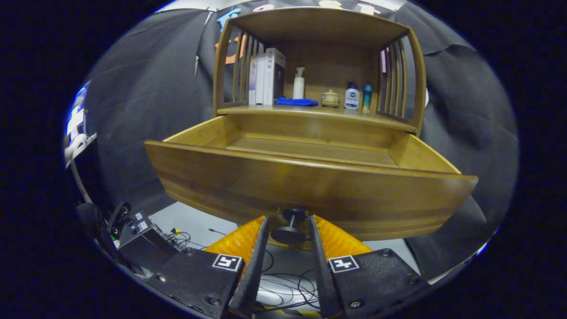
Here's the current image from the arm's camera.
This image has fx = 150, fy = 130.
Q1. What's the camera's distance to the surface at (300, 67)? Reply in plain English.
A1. Around 53.4 centimeters.

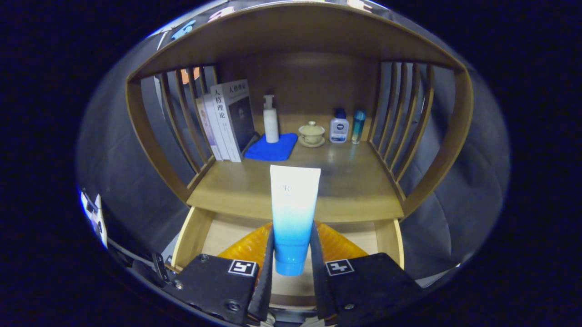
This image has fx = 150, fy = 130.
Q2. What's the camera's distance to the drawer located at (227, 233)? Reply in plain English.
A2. Around 33.8 centimeters.

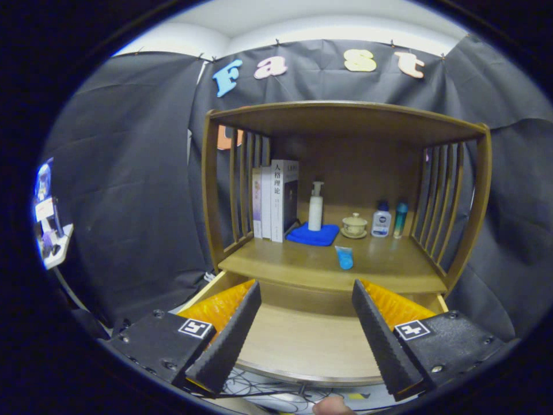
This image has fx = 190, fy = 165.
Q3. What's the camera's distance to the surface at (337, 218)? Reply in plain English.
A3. Around 62.2 centimeters.

